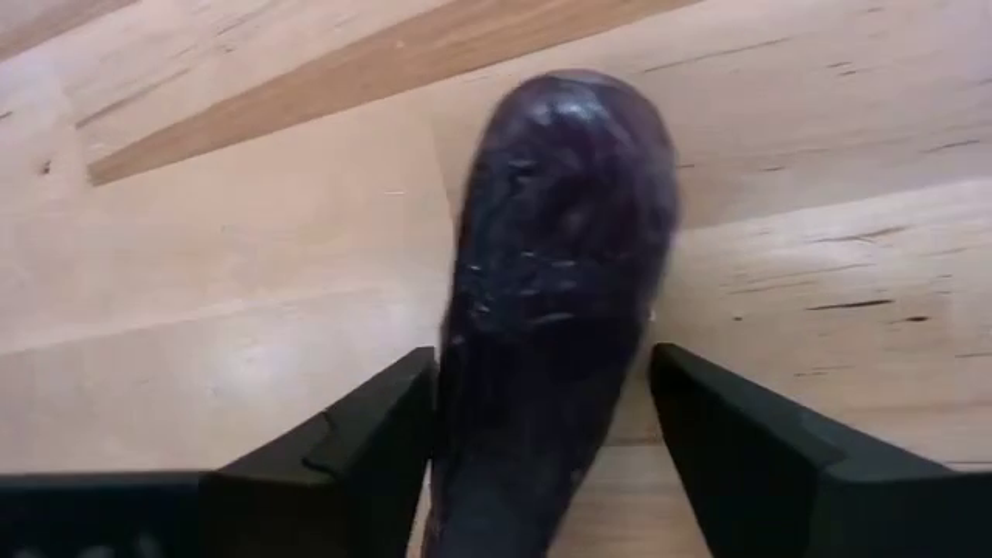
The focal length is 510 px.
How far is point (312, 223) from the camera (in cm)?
12.7
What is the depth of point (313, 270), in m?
0.13
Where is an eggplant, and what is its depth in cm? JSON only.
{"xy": [569, 210], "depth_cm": 8.3}
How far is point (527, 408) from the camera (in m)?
0.09
